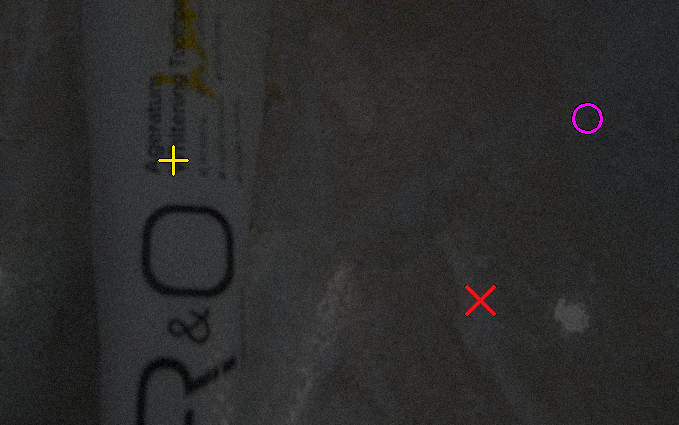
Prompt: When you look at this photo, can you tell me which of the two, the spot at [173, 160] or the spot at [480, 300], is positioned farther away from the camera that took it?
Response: The spot at [480, 300].

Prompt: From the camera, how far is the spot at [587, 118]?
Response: Approx. 168 millimeters.

